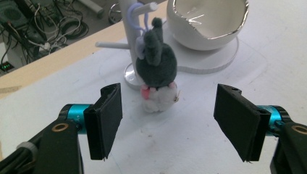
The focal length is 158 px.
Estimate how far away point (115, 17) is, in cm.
134.9
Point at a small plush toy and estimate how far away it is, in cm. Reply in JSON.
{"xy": [157, 67], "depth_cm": 19.0}
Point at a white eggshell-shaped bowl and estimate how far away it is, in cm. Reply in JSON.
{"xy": [206, 21], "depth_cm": 31.1}
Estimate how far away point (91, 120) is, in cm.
7.3
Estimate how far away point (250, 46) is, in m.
0.326
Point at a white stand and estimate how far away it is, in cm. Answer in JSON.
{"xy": [127, 21], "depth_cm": 18.0}
